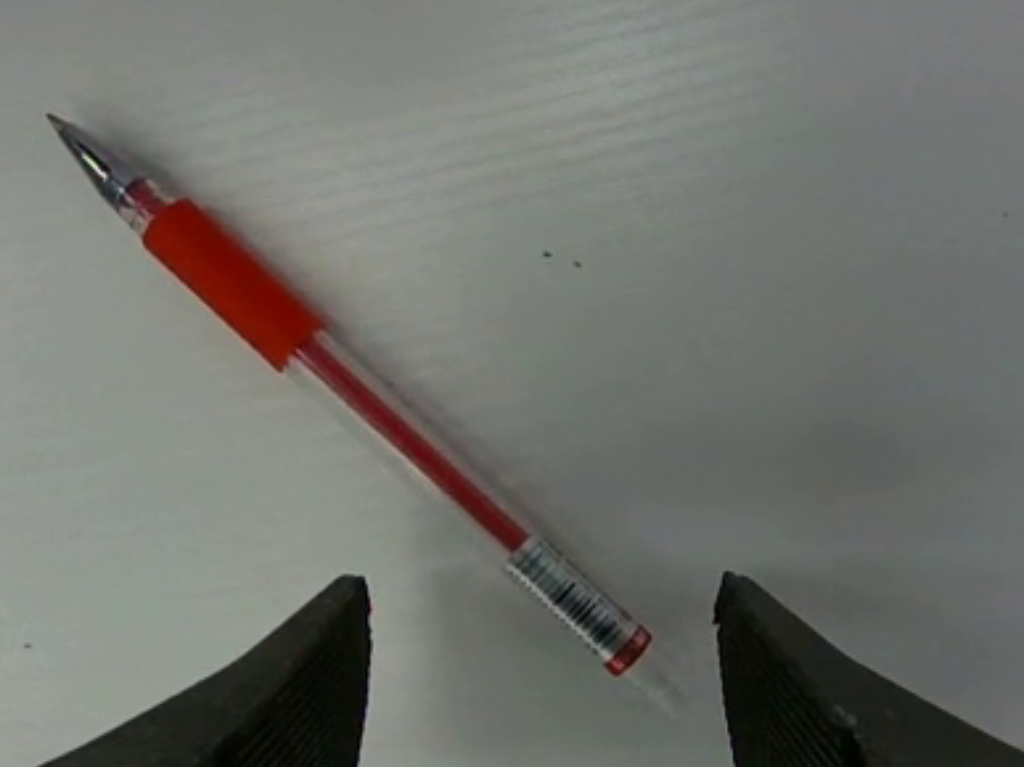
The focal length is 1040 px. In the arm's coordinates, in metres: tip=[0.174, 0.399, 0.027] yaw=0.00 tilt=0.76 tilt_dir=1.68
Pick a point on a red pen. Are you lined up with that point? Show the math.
Red pen: pixel (355, 392)
Spot straight below the gripper: (549, 589)
Offset right in the picture ≈ -0.030 m
Offset up in the picture ≈ 0.031 m
Picture right, in the arm's axes = (cos(yaw), sin(yaw)) = (cos(0.00), sin(0.00)) = (1.000, 0.000)
Picture up, in the arm's axes = (-sin(yaw), cos(yaw)) = (0.000, 1.000)
Move = offset right × picture right + offset up × picture up = -0.030 × (1.000, 0.000) + 0.031 × (0.000, 1.000) = (-0.030, 0.031) m
Goal = tip + move = (0.174, 0.399) + (-0.030, 0.031) = (0.144, 0.430) m
Length of the move = √((-0.030)² + 0.031²) = 0.043 m
Lined up (within 0.02 m)? 0.043 ≥ 0.02, so no
